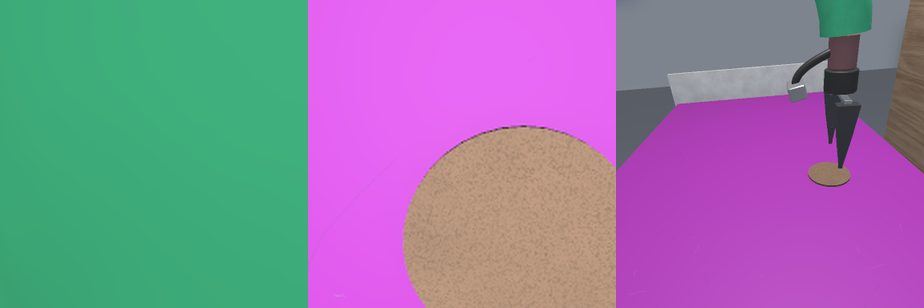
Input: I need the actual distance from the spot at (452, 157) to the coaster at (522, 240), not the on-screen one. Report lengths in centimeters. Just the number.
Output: 4.0
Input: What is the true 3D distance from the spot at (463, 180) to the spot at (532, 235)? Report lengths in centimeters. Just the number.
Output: 3.3
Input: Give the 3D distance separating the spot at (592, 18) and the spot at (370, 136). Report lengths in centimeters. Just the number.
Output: 8.8
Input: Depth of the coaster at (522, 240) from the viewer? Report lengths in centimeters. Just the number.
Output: 17.8
